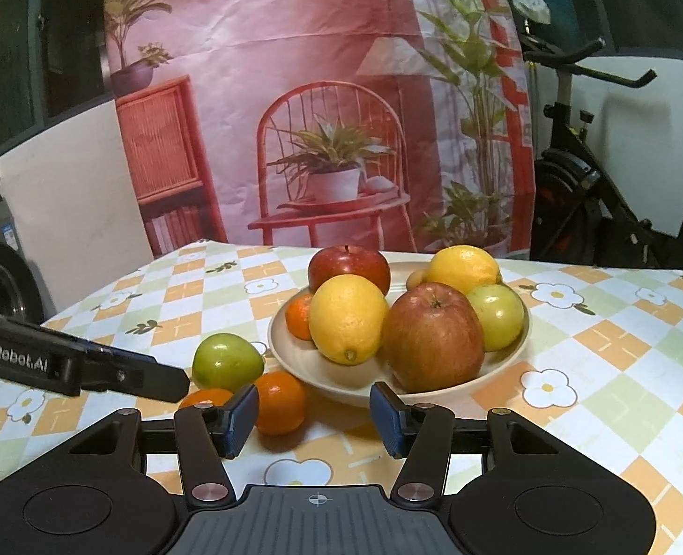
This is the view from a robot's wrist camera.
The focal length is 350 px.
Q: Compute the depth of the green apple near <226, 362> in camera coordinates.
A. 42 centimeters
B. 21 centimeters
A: B.
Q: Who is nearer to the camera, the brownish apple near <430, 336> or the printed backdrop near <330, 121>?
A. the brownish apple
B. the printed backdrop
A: A.
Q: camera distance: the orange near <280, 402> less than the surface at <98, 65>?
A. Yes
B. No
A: A.
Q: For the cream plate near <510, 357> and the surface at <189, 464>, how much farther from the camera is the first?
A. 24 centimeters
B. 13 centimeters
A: B.
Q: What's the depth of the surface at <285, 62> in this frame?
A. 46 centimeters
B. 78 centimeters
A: B.
